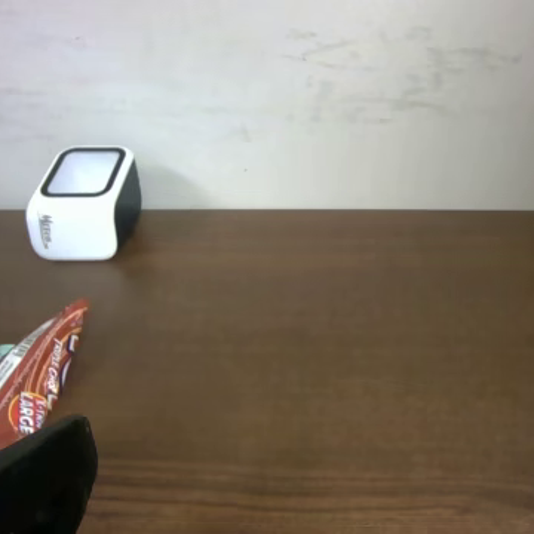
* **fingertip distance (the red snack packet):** 294 mm
